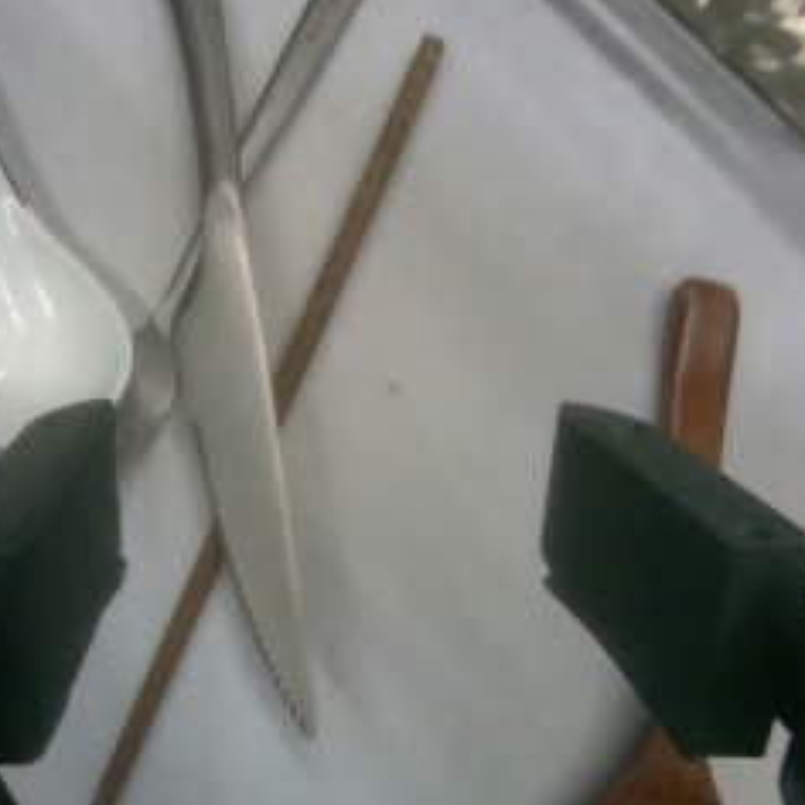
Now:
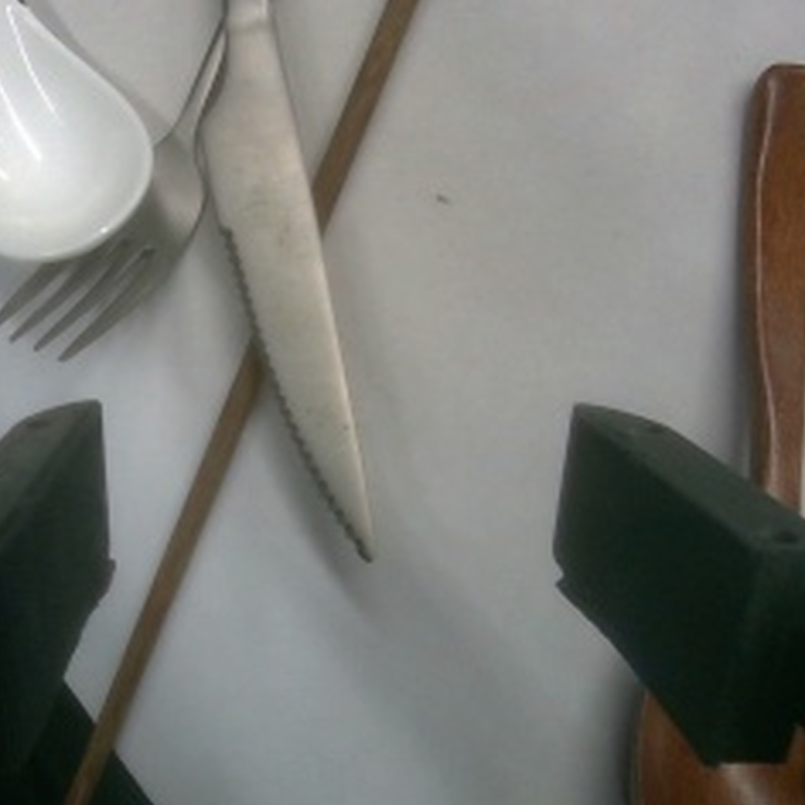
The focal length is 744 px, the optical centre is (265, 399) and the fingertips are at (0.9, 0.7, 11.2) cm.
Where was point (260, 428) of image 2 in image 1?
[220, 601]
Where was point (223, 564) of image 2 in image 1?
[182, 725]
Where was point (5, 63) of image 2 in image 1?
[5, 259]
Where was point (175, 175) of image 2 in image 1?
[152, 364]
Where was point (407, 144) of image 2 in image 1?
[363, 338]
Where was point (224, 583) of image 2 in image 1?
[182, 743]
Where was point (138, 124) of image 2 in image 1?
[119, 317]
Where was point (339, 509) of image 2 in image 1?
[285, 690]
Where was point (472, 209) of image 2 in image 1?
[420, 398]
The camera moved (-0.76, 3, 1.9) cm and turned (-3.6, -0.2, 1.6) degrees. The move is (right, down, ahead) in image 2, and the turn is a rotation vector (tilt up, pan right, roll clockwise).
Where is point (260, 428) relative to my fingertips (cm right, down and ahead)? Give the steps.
Match in image 1: (220, 601)
Lens distortion: small
Corrected for the turn = (220, 601) rotated by (3.6, 0.2, -1.6) degrees = (228, 553)
Shift in y = 553 − 428 = 125 px
Pixels from centre = 553 − 399 = 154 px
Depth = (focal length × move down − pixels from centre × move ahead) ÷ shift = (744 × 3 − 154 × 1.9) ÷ 125 = (2232 − 292.6) ÷ 125 = 1939.4 ÷ 125 = 15.5 cm
Right of the camera = (x − centre x) × depth ÷ focal length = (260 − 265) × 15.5 ÷ 744 = -0.1 cm
Down from the camera = (y − centre y) × depth ÷ focal length = (428 − 399) × 15.5 ÷ 744 = 0.6 cm
From the fingertips = (right, down, depth) − fingertips = (-0.1, 0.6, 15.5) − (0.9, 0.7, 11.2) = (-1.0, -0.1, 4.3) cm
Between the fingers? no
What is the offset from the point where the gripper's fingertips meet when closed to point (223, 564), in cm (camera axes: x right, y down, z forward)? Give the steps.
Match in image 1: (182, 725)
Lens distortion: small
Corrected for the turn = (182, 725) rotated by (3.6, 0.2, -1.6) degrees = (195, 673)
Shift in y = 673 − 564 = 109 px
Pixels from centre = 673 − 399 = 274 px
Depth = (focal length × move down − pixels from centre × move ahead) ÷ shift = (744 × 3 − 274 × 1.9) ÷ 109 = (2232 − 520.6) ÷ 109 = 1711.4 ÷ 109 = 15.7 cm
Right of the camera = (x − centre x) × depth ÷ focal length = (223 − 265) × 15.7 ÷ 744 = -0.9 cm
Down from the camera = (y − centre y) × depth ÷ focal length = (564 − 399) × 15.7 ÷ 744 = 3.5 cm
From the fingertips = (right, down, depth) − fingertips = (-0.9, 3.5, 15.7) − (0.9, 0.7, 11.2) = (-1.8, 2.8, 4.5) cm
Between the fingers? no
